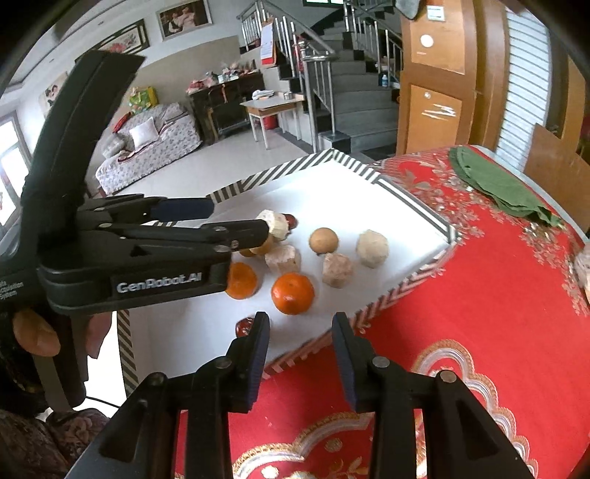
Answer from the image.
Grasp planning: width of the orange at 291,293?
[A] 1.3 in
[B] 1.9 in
[A]
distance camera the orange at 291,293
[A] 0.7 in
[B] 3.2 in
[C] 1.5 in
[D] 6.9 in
[D]
